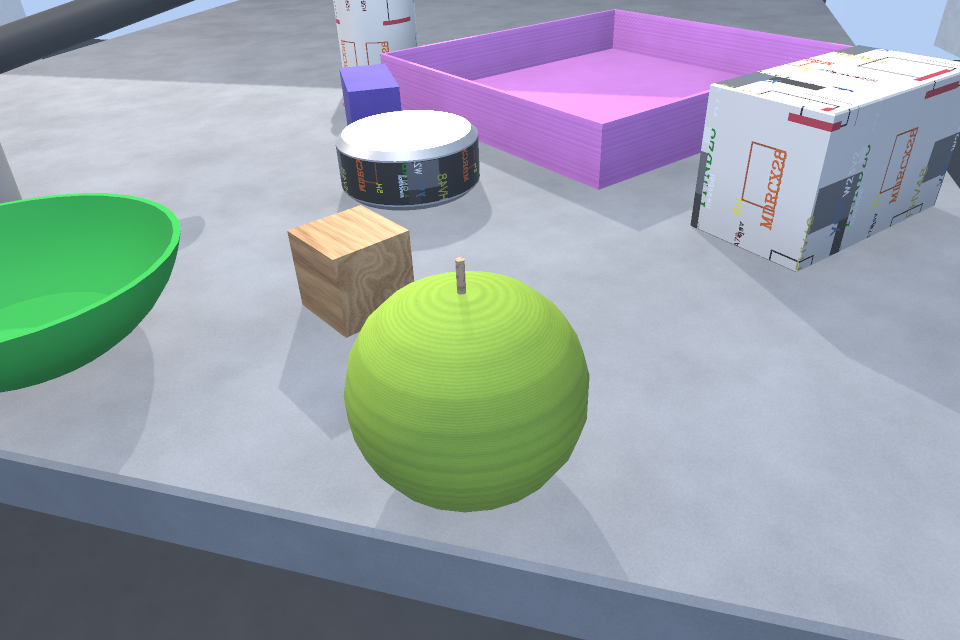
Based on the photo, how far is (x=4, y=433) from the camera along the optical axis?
0.250 m

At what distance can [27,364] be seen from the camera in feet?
0.787

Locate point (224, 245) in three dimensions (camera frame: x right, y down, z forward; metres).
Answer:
(-0.136, -0.040, 0.371)

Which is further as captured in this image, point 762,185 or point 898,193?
point 898,193

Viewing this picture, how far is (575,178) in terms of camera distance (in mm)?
428

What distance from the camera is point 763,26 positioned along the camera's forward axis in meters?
0.791

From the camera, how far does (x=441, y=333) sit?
0.179m

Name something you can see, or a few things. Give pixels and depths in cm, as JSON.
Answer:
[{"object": "tray", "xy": [591, 84], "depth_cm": 60.1}, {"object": "can", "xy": [408, 159], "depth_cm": 38.0}]

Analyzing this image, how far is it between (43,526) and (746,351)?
1499 millimetres

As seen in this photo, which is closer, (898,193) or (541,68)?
(898,193)

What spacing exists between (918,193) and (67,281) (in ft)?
1.395

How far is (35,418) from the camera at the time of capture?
0.840 feet

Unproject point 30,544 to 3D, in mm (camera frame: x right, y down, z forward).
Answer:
(-855, 427, 1324)

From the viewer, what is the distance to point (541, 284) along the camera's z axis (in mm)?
324

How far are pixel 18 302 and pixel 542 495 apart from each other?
0.260 m

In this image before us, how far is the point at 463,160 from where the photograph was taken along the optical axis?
397mm

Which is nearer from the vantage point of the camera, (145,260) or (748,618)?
(748,618)

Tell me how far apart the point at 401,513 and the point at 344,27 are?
1.586ft
